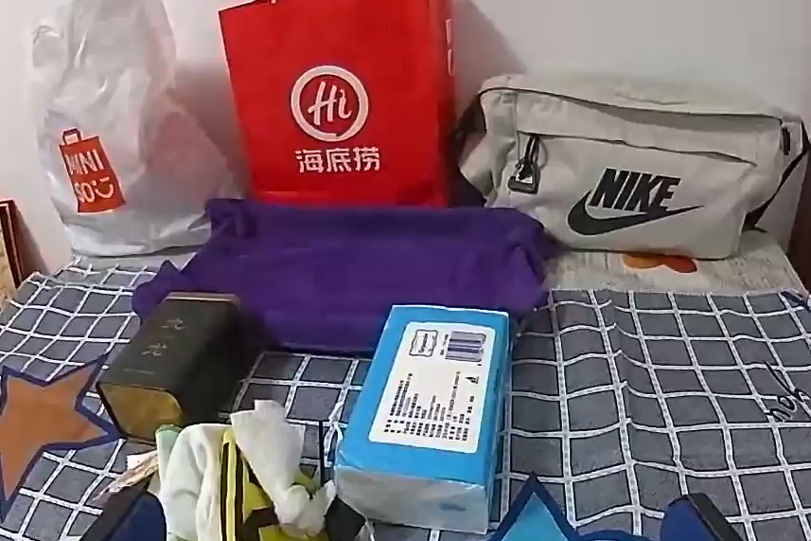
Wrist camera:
Is the grey Nike pouch closer to the right or left edge of the photo?
Right.
Someone ordered these by distance from the lens, farthest first: the blue tissue pack, then the grey Nike pouch. Is that wrong or correct?
Wrong.
Sorting the grey Nike pouch and the blue tissue pack by pixel x in descending order, which comes first, the grey Nike pouch or the blue tissue pack?
The grey Nike pouch.
Which would need the larger protective sleeve, the grey Nike pouch or the blue tissue pack?
The grey Nike pouch.
Suppose one were moved onto the camera's line of sight to the other, both keeping their distances. Which of the blue tissue pack or the grey Nike pouch would do the blocking?
The blue tissue pack.
Compared with the blue tissue pack, is the grey Nike pouch the object that calls for a narrower grip from the robot hand?
No.
